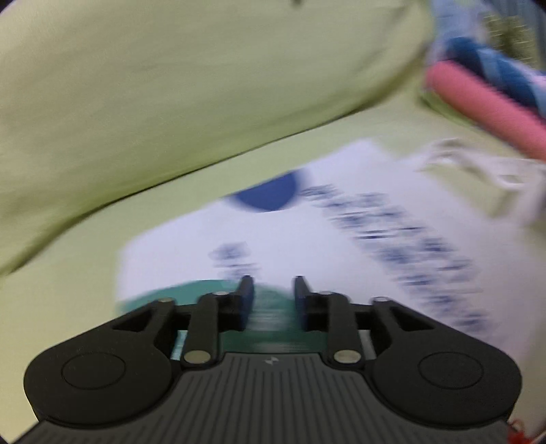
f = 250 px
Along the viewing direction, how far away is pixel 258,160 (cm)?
Around 38.2 cm.
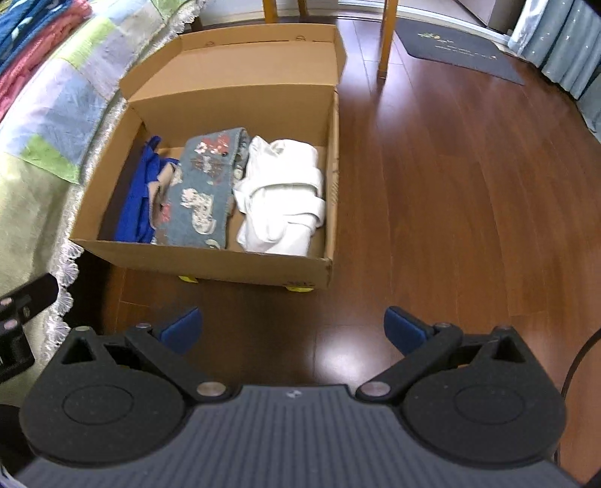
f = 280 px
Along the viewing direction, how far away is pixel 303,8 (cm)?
Around 82.6 cm.
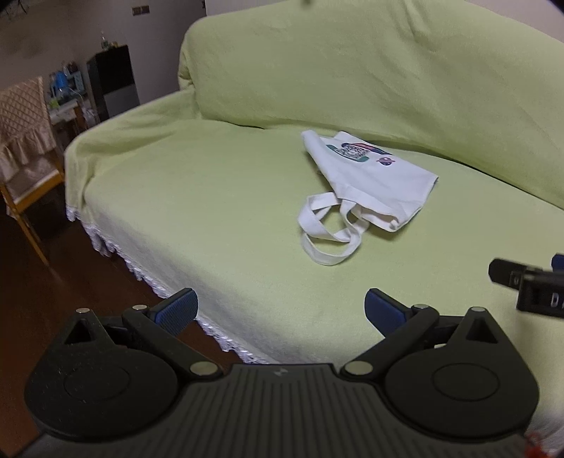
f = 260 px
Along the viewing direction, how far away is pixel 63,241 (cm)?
Around 146.6 cm.
